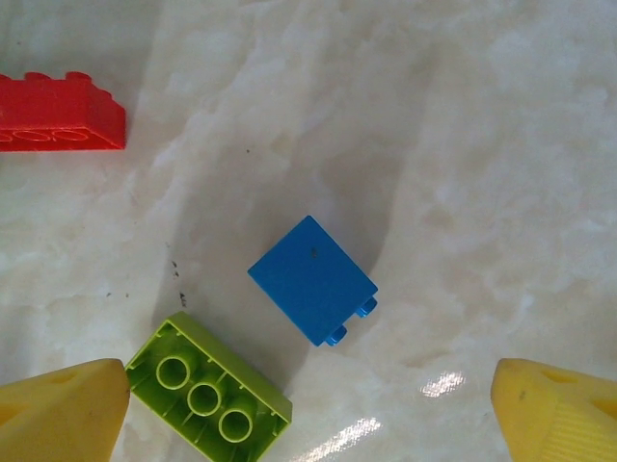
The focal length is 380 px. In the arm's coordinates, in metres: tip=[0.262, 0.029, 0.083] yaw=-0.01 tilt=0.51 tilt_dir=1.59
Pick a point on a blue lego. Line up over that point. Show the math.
Blue lego: at (307, 274)
Going straight down, the gripper lands at: (312, 338)
Gap right in the image ≈ -0.001 m
Gap up in the image ≈ 0.023 m
Image right, in the arm's axes = (cos(yaw), sin(yaw)) = (cos(-0.01), sin(-0.01)) = (1.000, -0.010)
Image up, in the arm's axes = (-sin(yaw), cos(yaw)) = (0.010, 1.000)
Move = gap right × image right + gap up × image up = -0.001 × (1.000, -0.010) + 0.023 × (0.010, 1.000) = (-0.001, 0.023) m
Goal = tip + move = (0.262, 0.029) + (-0.001, 0.023) = (0.261, 0.052) m
Length of the move = √((-0.001)² + 0.023²) = 0.023 m
Already lined up (within 0.02 m)? 0.023 ≥ 0.02, so no
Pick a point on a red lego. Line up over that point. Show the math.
Red lego: at (48, 115)
Going straight down, the gripper lands at: (312, 338)
Gap right in the image ≈ -0.100 m
Gap up in the image ≈ 0.083 m
Image right, in the arm's axes = (cos(yaw), sin(yaw)) = (cos(-0.01), sin(-0.01)) = (1.000, -0.010)
Image up, in the arm's axes = (-sin(yaw), cos(yaw)) = (0.010, 1.000)
Move = gap right × image right + gap up × image up = -0.100 × (1.000, -0.010) + 0.083 × (0.010, 1.000) = (-0.099, 0.084) m
Goal = tip + move = (0.262, 0.029) + (-0.099, 0.084) = (0.163, 0.113) m
Length of the move = √((-0.099)² + 0.084²) = 0.130 m
Already lined up (within 0.02 m)? 0.130 ≥ 0.02, so no
